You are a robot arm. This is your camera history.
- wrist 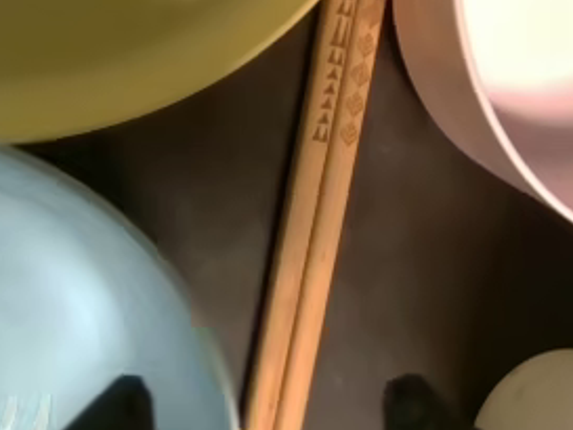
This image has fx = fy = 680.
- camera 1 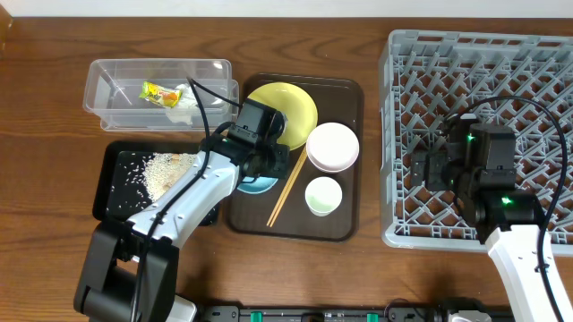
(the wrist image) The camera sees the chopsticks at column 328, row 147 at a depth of 16.3 cm.
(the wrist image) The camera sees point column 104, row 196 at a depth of 15.1 cm.
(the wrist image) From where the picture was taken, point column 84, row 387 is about 15.4 cm away.
